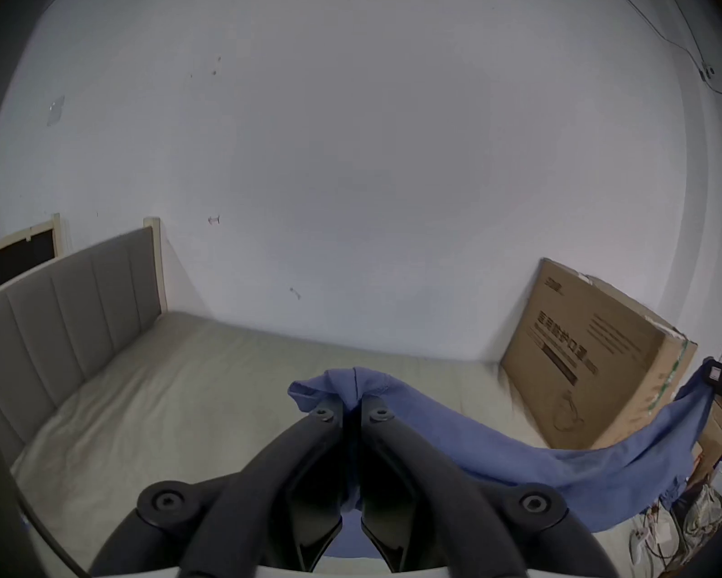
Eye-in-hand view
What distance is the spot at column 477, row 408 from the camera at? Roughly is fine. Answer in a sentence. The z-distance from the camera to the spot at column 477, row 408 is 75 cm.
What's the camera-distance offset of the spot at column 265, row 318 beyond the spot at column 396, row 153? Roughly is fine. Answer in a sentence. The extra depth of the spot at column 265, row 318 over the spot at column 396, row 153 is 22 cm.
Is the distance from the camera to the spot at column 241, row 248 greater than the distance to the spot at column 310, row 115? yes
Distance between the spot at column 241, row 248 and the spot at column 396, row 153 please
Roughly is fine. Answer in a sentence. The direct distance between the spot at column 241, row 248 and the spot at column 396, row 153 works out to 62 cm.
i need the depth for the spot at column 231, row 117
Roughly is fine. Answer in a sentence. Along the camera's viewing axis, the spot at column 231, row 117 is 67 cm out.
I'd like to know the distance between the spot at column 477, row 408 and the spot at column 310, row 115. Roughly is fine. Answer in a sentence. The actual distance between the spot at column 477, row 408 and the spot at column 310, row 115 is close to 110 cm.
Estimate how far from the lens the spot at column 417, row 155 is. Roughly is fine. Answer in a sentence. The scene depth at the spot at column 417, row 155 is 74 cm.
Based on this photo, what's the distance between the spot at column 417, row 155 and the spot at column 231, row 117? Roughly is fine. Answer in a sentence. The distance of the spot at column 417, row 155 from the spot at column 231, row 117 is about 64 cm.
